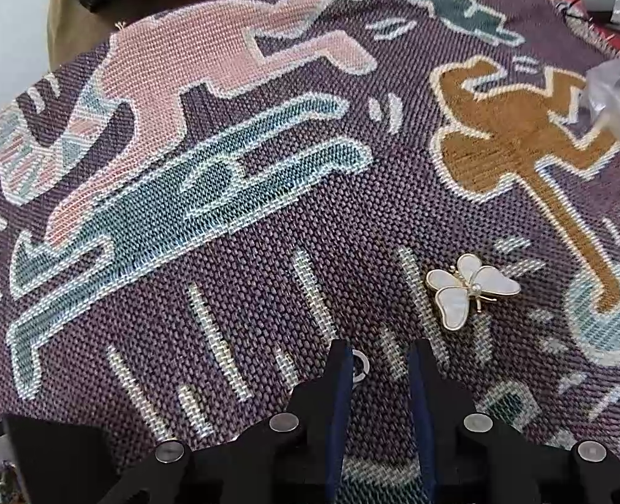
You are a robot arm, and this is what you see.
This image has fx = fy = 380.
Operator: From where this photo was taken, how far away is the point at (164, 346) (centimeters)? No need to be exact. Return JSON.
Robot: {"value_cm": 15}
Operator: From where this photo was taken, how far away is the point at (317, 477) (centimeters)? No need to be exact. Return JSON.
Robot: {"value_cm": 7}
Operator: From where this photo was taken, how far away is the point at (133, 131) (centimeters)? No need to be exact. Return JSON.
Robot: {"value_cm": 21}
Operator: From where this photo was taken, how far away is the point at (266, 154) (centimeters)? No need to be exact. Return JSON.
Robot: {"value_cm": 19}
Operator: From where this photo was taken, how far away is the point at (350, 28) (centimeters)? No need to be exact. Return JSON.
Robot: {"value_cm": 25}
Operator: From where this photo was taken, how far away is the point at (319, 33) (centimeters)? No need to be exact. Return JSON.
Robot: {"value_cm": 24}
